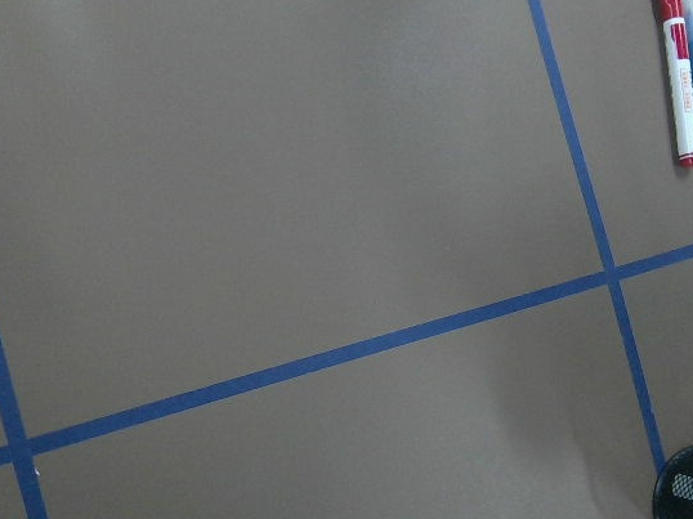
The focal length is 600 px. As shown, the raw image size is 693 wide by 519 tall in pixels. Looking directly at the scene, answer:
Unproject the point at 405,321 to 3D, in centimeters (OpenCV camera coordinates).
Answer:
(3.9, 4.1, 39.5)

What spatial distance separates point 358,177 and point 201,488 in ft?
0.715

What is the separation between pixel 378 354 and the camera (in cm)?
38.9

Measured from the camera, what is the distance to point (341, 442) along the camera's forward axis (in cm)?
37.8

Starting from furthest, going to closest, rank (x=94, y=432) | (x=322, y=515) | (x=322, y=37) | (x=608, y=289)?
(x=608, y=289) > (x=322, y=37) > (x=322, y=515) > (x=94, y=432)

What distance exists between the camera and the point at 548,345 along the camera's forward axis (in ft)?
1.366

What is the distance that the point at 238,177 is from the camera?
1.244 ft

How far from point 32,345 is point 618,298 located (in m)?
0.389

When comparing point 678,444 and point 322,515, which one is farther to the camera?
point 678,444

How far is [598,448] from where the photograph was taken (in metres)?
0.418

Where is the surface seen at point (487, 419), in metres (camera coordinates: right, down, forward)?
(0.096, 0.108, 0.401)

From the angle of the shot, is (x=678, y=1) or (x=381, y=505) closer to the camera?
(x=381, y=505)

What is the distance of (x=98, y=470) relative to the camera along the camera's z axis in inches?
13.62

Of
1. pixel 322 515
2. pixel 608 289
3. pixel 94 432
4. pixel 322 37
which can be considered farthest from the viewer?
pixel 608 289

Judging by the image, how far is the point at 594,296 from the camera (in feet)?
1.405

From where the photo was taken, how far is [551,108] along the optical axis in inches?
17.10

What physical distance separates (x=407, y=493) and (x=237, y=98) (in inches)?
10.90

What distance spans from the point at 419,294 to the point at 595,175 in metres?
0.164

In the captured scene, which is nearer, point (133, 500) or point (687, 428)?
point (133, 500)

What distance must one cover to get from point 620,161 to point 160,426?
0.369 m

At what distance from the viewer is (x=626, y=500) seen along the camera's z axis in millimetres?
420

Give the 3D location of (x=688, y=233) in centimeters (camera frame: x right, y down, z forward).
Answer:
(26.1, -2.0, 45.2)

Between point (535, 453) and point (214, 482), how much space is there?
0.706 feet
